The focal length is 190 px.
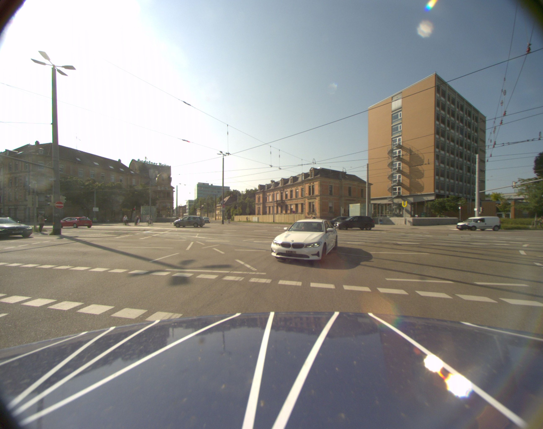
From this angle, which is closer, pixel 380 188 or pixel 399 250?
pixel 399 250

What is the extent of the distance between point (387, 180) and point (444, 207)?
16.3 meters

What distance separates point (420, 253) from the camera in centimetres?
909

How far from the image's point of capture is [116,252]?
9.02 meters

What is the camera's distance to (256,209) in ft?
248

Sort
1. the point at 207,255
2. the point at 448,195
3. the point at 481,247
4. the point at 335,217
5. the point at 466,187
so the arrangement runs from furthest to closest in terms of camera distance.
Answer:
1. the point at 466,187
2. the point at 448,195
3. the point at 335,217
4. the point at 481,247
5. the point at 207,255

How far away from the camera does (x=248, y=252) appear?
29.6 feet

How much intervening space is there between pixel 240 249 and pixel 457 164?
248 feet

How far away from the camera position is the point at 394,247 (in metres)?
10.7

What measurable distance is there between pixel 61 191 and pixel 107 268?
186ft

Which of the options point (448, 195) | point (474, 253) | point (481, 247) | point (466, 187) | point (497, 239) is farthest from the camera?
point (466, 187)

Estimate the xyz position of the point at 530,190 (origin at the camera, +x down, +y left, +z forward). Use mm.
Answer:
(-3744, -36836, 27219)

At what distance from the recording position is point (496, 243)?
12100mm

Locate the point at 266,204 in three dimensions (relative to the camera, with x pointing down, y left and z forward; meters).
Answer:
(-4.34, 2.33, 70.18)

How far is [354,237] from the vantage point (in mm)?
15200

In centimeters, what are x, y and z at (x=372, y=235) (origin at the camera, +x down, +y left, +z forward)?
(168, -877, 1669)

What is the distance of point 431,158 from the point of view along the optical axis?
4911cm

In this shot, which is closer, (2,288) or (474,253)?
(2,288)

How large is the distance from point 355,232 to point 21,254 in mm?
23317

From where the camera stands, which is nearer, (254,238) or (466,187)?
(254,238)

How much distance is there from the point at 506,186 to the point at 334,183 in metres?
27.6

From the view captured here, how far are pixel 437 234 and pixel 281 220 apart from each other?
37.2 m

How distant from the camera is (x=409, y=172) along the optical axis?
53.6 metres
